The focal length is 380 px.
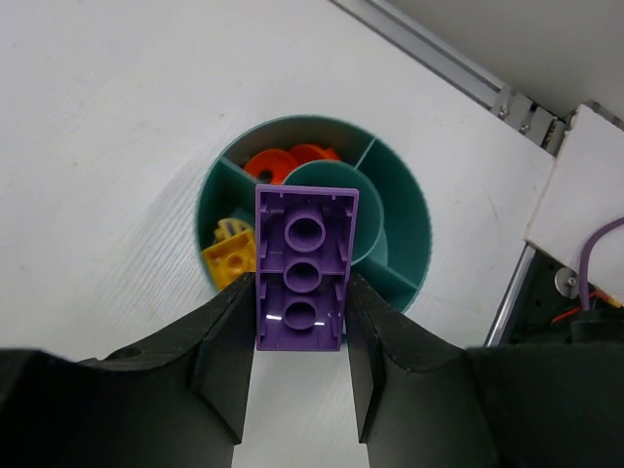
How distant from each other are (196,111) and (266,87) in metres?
0.069

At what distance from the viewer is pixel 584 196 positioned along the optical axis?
0.398m

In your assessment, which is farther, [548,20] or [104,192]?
[548,20]

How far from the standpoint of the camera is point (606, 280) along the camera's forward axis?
0.379m

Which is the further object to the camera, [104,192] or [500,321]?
[500,321]

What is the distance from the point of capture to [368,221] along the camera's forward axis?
9.20 inches

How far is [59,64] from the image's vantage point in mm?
315

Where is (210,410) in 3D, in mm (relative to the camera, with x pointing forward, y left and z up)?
(80, 22, -36)

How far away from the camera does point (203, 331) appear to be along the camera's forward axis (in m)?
0.089

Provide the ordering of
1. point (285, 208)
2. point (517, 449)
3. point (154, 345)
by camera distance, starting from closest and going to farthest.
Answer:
point (517, 449) → point (154, 345) → point (285, 208)

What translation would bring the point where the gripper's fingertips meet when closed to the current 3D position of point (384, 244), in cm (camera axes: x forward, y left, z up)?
(16.1, -6.3, 1.2)

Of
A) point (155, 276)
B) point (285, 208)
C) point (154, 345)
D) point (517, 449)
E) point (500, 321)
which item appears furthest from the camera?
point (500, 321)

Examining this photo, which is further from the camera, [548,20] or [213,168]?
[548,20]

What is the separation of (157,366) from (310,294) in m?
0.081

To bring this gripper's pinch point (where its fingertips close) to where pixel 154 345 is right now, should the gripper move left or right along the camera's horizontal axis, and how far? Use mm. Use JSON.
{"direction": "left", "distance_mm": 28}

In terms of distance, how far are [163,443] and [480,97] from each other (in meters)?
0.465

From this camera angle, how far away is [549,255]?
1.229ft

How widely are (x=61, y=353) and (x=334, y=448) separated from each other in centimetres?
21.3

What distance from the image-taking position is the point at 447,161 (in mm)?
377

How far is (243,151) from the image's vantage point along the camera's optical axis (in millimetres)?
254

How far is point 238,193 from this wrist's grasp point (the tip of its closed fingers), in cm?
12.8

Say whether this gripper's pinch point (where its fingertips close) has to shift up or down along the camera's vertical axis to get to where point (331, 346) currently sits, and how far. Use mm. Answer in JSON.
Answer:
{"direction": "down", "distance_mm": 23}

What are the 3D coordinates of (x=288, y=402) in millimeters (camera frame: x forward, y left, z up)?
(294, 21, -126)

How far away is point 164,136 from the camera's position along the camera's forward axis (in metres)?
0.321

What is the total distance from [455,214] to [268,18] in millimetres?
264

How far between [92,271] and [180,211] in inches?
3.12

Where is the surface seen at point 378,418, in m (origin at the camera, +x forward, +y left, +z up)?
(0.065, -0.011, -0.031)
